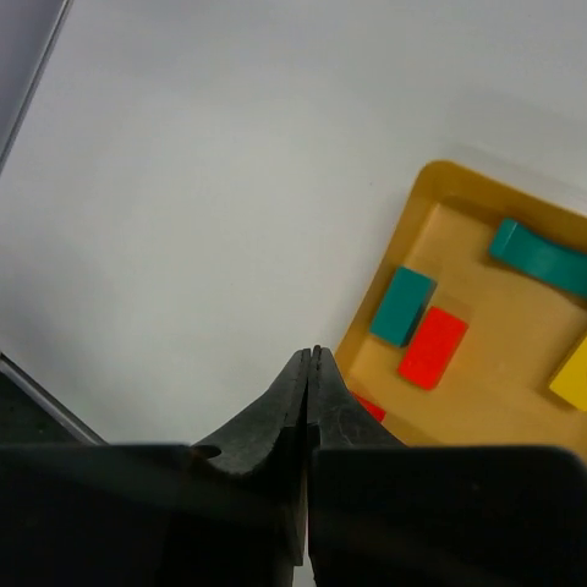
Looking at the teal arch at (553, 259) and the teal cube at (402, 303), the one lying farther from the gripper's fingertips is the teal arch.
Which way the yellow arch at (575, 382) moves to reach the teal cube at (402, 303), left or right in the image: left.
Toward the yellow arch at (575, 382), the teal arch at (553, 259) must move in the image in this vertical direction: down.
